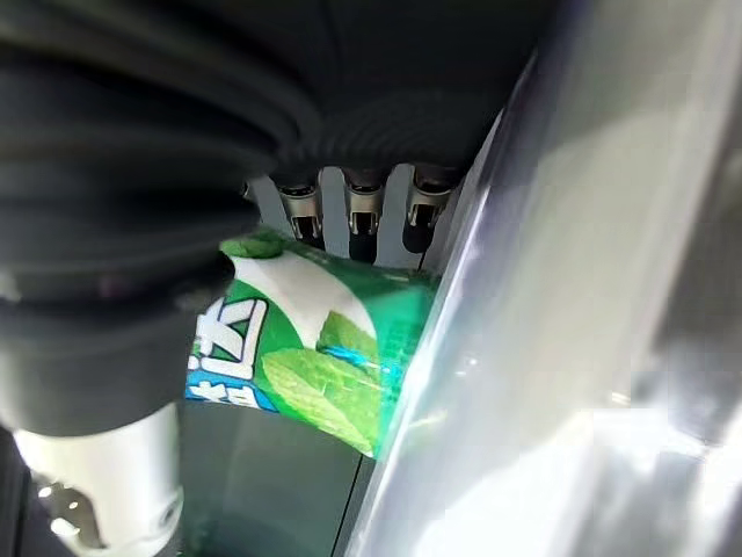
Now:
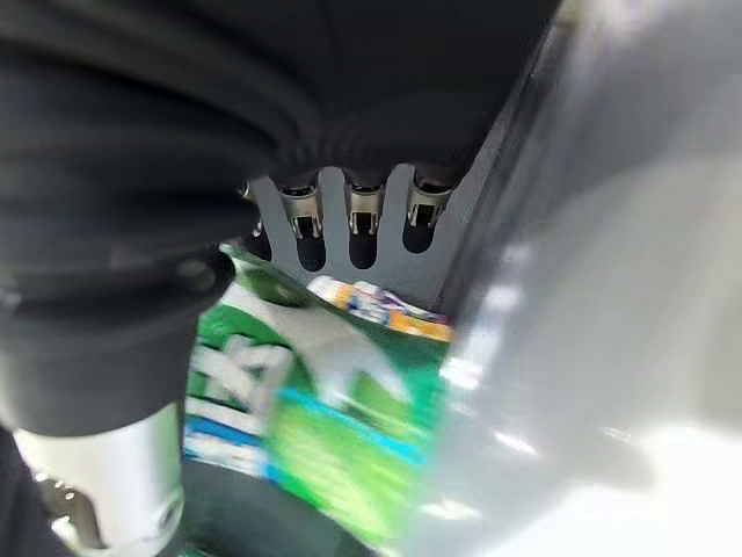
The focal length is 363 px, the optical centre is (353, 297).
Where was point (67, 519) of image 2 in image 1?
on the gripper
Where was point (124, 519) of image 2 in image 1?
on the gripper
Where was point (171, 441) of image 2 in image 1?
on the gripper
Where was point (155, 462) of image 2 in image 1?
on the gripper
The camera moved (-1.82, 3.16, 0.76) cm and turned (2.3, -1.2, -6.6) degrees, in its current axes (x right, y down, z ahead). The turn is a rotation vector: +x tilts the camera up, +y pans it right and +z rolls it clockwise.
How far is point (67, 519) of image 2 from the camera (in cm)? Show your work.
Match in image 1: it moves with the camera, so can't triangulate
Estimated depth ≈ 6.2 cm
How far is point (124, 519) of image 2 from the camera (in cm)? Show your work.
Match in image 1: it moves with the camera, so can't triangulate
Estimated depth ≈ 6.6 cm
